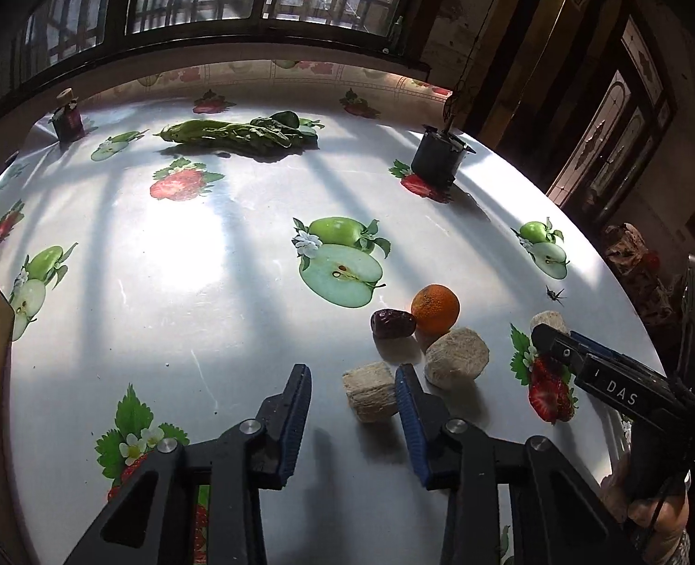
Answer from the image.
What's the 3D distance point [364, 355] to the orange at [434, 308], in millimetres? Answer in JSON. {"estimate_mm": 50}
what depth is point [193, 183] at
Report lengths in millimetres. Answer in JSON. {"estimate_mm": 228}
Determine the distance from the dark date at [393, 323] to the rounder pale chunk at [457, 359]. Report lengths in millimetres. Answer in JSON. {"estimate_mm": 42}
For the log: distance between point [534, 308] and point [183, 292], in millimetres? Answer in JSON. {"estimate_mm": 286}
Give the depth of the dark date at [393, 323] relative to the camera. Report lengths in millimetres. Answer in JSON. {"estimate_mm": 162}
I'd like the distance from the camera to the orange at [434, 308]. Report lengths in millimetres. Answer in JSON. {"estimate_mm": 163}
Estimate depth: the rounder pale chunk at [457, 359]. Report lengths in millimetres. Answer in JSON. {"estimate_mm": 139}
